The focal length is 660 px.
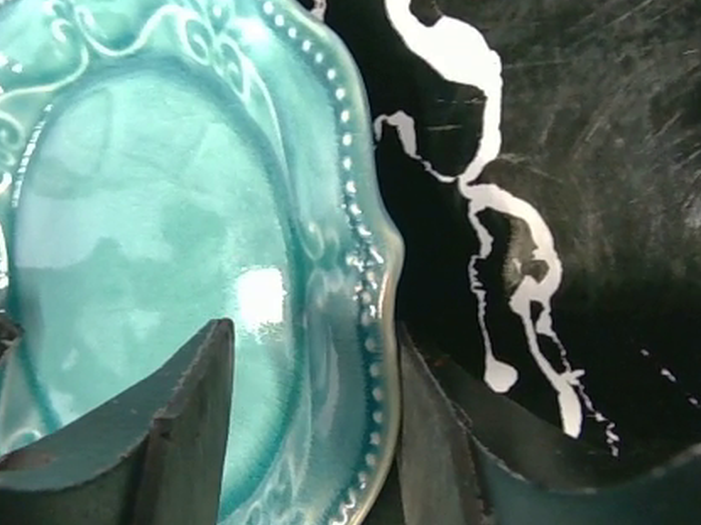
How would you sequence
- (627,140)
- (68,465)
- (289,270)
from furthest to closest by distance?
(289,270) > (627,140) > (68,465)

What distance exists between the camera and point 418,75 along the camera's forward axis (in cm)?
14.8

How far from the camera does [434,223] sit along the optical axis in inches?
5.89

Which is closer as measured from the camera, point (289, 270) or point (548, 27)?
point (548, 27)

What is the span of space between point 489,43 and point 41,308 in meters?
0.171

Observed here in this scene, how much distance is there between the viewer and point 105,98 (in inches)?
7.51

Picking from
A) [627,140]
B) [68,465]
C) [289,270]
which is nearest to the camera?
[68,465]

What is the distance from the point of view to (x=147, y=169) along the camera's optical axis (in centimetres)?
18.7

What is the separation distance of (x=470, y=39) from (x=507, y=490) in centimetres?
10.5

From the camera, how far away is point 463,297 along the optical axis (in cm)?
14.8

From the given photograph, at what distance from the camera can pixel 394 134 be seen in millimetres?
153

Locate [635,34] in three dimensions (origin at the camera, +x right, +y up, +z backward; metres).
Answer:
(0.053, 0.042, -0.123)

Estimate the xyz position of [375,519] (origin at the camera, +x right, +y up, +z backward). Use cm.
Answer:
(0.6, -6.4, -16.7)

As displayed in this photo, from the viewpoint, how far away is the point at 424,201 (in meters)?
0.150

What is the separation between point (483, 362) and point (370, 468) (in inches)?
1.37

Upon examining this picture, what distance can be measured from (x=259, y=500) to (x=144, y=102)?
11.2 centimetres

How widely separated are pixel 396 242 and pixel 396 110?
40 mm

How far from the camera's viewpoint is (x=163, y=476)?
84 mm

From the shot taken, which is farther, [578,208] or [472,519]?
[578,208]

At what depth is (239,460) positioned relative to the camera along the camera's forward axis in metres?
0.174

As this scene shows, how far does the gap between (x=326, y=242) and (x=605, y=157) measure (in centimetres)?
5.7

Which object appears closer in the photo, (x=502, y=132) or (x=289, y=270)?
(x=502, y=132)

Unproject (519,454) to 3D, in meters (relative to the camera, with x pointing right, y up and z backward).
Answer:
(0.019, -0.022, -0.077)
